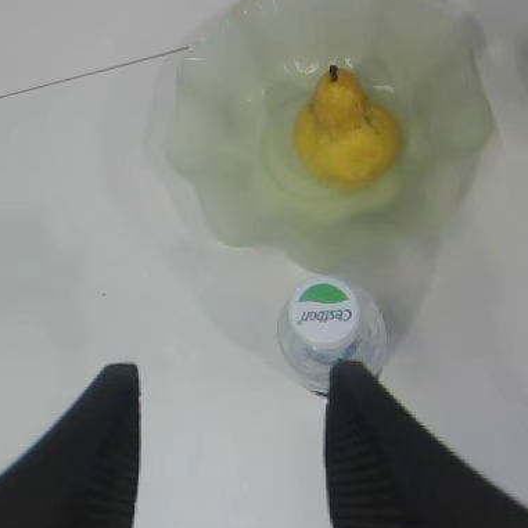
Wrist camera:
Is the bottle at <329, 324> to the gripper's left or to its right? Right
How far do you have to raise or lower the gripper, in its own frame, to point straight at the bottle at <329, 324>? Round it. 7 cm down
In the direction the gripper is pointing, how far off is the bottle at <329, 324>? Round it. Approximately 17 cm
